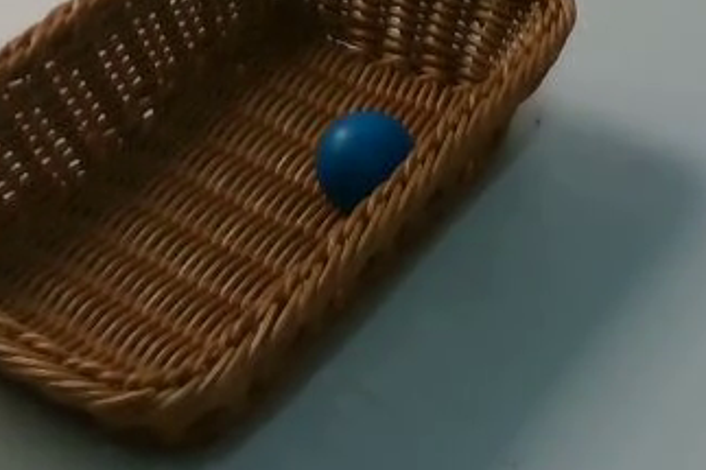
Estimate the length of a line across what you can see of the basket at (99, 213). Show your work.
Real size ≈ 18.4 cm
Edges: (67, 2), (364, 292)
Apparent size = √((364 - 67)² + (292 - 2)²) = 415 px
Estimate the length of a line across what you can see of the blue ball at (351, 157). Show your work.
Real size ≈ 4.0 cm
Edges: (322, 184), (394, 121)
Apparent size = √((394 - 322)² + (184 - 121)²) = 96 px
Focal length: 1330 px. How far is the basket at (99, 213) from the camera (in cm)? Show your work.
Depth = focal length · real size / apparent size = 1330 · 18.4 / 415 = 59.0 cm
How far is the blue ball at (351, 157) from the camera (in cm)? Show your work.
Depth = focal length · real size / apparent size = 1330 · 4.0 / 96 = 55.4 cm
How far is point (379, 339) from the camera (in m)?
0.54
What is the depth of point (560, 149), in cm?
61.7
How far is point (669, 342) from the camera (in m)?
0.53
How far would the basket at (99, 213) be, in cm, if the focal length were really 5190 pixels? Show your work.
Depth = focal length · real size / apparent size = 5190 · 18.4 / 415 = 230.1 cm
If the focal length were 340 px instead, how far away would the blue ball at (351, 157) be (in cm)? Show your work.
Depth = focal length · real size / apparent size = 340 · 4.0 / 96 = 14.2 cm
